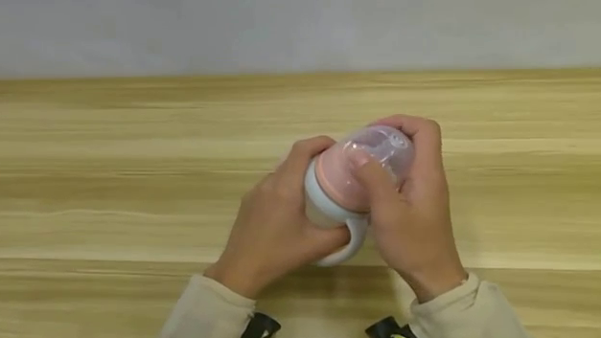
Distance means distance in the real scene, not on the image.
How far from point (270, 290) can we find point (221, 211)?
116mm

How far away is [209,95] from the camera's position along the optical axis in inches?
24.98

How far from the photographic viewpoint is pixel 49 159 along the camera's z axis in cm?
58.9

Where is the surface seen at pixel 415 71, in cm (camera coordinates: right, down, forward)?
(14.2, -13.5, 62.6)

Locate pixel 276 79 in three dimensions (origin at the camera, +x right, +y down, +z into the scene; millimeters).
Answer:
(-32, -132, 648)

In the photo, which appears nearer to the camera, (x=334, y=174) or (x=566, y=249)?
(x=334, y=174)

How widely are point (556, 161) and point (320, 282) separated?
1.006ft

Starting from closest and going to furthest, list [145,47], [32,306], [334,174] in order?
[334,174]
[32,306]
[145,47]

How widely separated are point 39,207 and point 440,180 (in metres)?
0.449

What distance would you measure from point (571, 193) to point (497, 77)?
0.557ft

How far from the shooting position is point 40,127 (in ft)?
2.013

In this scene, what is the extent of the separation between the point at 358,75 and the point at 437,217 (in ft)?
1.089

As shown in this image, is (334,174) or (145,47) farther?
(145,47)

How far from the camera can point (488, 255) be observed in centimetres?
51.9

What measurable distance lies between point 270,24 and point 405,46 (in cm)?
17.1

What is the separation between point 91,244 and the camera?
52.5cm

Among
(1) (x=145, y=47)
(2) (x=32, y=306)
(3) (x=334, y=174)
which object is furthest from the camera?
(1) (x=145, y=47)

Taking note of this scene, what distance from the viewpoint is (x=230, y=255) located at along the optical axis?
40.1cm

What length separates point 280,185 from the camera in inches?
15.53

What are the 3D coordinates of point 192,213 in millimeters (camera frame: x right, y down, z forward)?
(-124, 57, 551)

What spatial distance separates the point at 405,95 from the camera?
0.624m

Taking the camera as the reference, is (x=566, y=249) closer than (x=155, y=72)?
Yes

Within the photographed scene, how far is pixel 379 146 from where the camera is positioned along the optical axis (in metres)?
0.380
